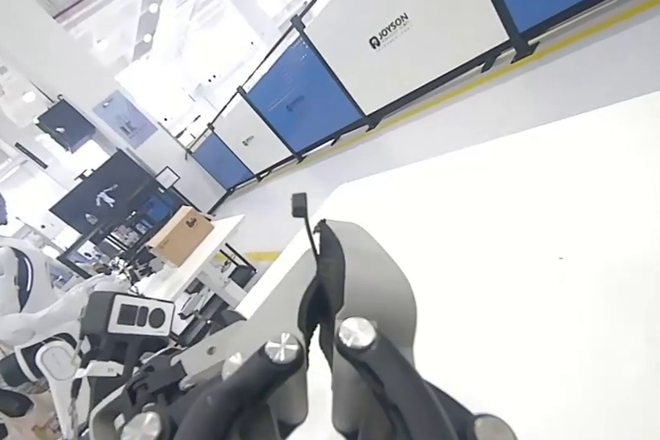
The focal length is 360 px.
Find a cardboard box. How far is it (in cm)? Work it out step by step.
Position in the image: (187, 229)
Endpoints: (160, 257), (203, 214)
Size in the image = √((203 − 160)² + (257 − 214)²) = 61 px
Physical size ≈ 27.7 cm
Depth = focal length × physical size ÷ size in the image = 360 × 27.7 ÷ 61 = 163.5 cm
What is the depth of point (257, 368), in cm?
7.9
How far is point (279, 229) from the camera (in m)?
2.774
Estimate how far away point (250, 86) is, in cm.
328.3
